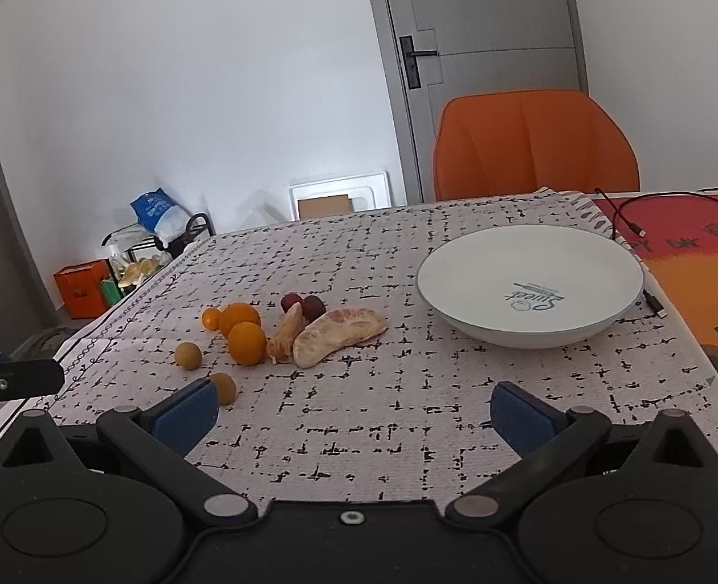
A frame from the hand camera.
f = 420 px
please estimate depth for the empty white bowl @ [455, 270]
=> ~16.2 in
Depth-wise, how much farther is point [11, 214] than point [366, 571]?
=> ~80.5 in
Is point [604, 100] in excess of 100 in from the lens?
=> no
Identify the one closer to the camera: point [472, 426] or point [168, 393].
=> point [472, 426]
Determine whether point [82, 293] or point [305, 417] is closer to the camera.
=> point [305, 417]
